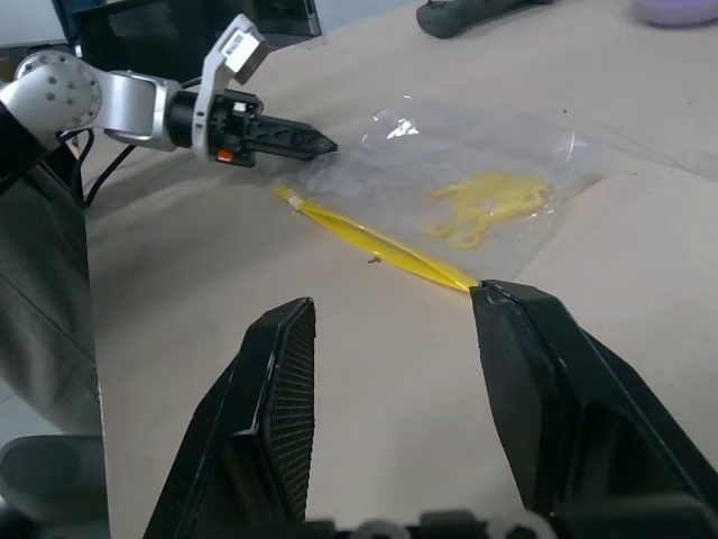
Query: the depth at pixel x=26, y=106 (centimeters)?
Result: 34.1 cm.
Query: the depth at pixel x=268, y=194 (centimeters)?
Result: 37.4 cm.
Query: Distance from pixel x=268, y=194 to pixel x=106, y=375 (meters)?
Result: 0.186 m.
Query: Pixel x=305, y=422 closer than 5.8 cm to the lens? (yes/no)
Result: No.
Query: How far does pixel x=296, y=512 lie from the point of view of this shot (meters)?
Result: 0.070 m.
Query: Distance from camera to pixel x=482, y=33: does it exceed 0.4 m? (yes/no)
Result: Yes.
